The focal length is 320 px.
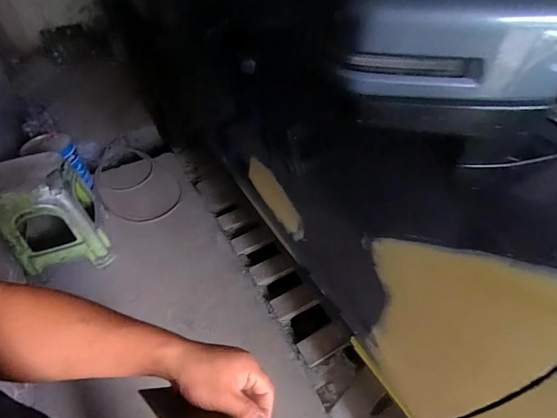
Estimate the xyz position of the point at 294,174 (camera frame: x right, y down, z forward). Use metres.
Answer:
(0.079, -0.172, 1.608)

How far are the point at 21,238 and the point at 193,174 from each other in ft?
3.452

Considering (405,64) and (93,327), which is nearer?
(405,64)

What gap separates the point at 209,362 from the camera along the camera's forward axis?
32.2 cm

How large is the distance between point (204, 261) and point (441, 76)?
5.011ft

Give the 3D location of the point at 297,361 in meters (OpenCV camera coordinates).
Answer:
(0.076, 0.632, 1.317)

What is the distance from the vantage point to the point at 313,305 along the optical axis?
144.1 centimetres

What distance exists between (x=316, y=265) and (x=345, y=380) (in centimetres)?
47.0

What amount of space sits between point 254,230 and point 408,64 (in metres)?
1.508

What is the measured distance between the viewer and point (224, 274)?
1.608 meters

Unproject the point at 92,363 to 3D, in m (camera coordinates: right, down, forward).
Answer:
(-0.196, 0.163, 0.325)

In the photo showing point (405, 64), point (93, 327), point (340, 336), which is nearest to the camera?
point (405, 64)

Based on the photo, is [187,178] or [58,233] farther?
[187,178]

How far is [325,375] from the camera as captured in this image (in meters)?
1.309

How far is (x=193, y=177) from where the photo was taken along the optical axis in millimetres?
2132

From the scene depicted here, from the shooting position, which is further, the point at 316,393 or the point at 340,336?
the point at 340,336

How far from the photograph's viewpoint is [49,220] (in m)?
1.626

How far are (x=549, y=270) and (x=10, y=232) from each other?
1.730 meters

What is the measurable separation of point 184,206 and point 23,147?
921 mm

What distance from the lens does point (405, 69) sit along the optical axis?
286 mm

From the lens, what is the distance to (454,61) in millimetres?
276

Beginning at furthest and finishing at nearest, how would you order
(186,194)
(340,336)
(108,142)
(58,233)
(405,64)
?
1. (108,142)
2. (186,194)
3. (58,233)
4. (340,336)
5. (405,64)

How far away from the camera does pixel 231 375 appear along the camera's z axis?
32.4 cm
